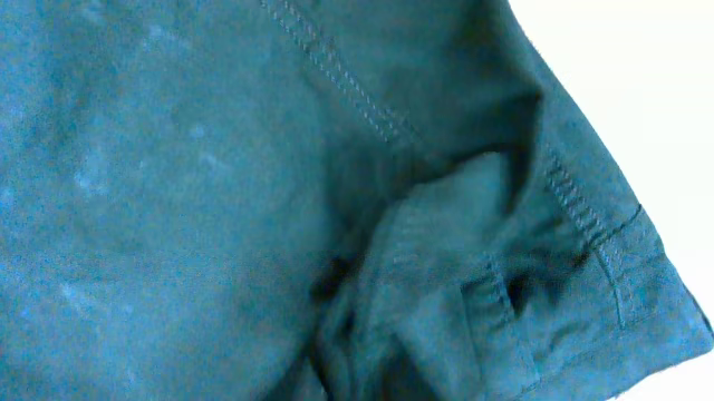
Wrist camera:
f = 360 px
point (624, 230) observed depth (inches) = 6
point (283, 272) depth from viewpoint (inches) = 6
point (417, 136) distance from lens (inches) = 6
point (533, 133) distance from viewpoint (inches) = 6
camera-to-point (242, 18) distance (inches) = 6
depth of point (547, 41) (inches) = 7
